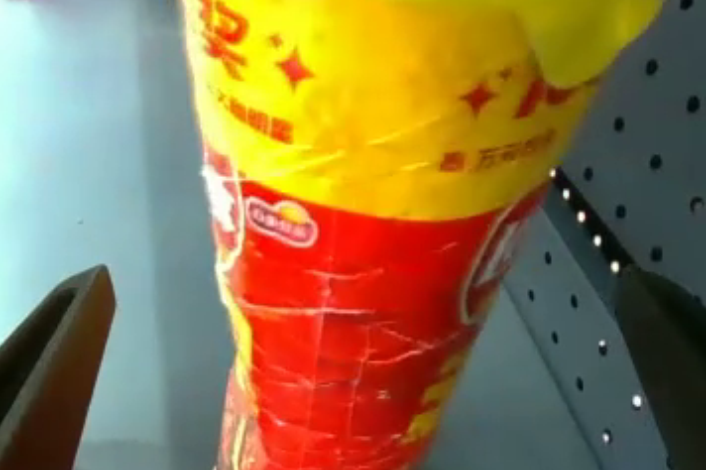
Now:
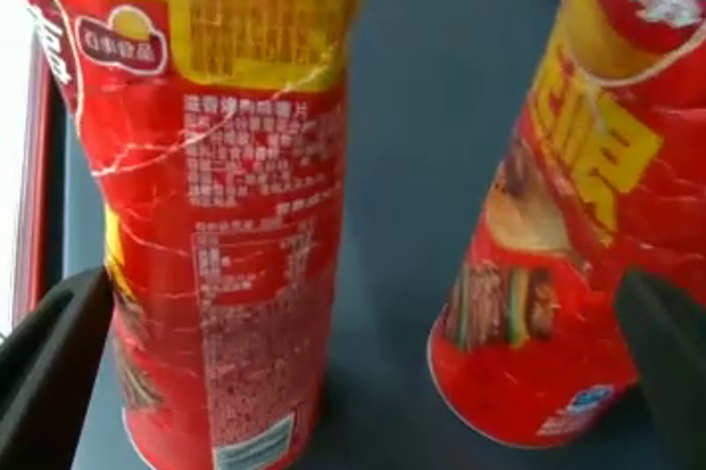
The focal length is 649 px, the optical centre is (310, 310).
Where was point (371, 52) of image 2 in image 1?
hidden
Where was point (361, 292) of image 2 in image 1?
[168, 412]
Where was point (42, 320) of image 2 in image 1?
on the gripper
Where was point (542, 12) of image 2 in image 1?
hidden
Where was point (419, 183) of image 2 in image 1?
hidden
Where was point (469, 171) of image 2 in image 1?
hidden
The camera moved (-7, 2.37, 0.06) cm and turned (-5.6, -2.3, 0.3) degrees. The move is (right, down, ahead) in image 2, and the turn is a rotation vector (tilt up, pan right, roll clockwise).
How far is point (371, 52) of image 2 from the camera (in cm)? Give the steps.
In image 1: hidden, so can't triangulate
Depth ≈ 36.8 cm
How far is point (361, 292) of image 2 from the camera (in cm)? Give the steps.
In image 1: (168, 412)
Lens distortion: small
Corrected for the turn = (168, 412) rotated by (5.6, 2.3, -0.3) degrees = (197, 348)
Parallax in x = 197 - 361 = -164 px
Pixels from centre = 197 - 310 = -113 px
Depth = (focal length · move right - pixels from centre · move ahead) / parallax = (649 · (-7) - (-113) · 0.06) / (-164) = (-4543 - (-6.78)) / (-164) = -4536.22 / (-164) = 27.7 cm
